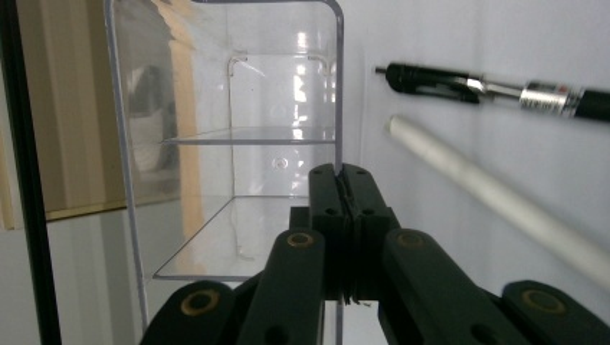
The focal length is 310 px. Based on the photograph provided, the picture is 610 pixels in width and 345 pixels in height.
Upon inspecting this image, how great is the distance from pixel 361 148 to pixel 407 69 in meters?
0.056

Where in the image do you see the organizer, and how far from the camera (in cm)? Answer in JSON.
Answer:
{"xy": [238, 108], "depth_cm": 20.5}

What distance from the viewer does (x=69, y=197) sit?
110.8 centimetres

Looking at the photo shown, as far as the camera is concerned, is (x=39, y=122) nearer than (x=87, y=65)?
Yes

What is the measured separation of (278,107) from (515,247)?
0.151 m

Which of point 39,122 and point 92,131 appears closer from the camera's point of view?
point 39,122

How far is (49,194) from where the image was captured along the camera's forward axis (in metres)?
1.066

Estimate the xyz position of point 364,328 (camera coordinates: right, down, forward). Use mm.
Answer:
(42, 107, 212)

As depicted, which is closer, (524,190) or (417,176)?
(524,190)

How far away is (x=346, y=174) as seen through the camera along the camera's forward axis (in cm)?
11.5

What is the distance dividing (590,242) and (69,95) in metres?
1.407

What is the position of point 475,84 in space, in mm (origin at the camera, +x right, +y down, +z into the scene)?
(80, -41, 145)

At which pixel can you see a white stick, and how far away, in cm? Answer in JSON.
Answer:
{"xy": [489, 194], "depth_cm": 14.7}

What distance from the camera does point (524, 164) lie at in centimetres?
14.1

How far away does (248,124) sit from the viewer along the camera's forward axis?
0.679 ft

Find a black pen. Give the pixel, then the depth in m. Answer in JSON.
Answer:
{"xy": [475, 88], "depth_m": 0.145}

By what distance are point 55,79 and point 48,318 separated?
0.782 m

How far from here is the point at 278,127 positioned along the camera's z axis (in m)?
0.204

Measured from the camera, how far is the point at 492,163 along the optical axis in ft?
0.491

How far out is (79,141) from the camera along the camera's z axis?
3.708 ft
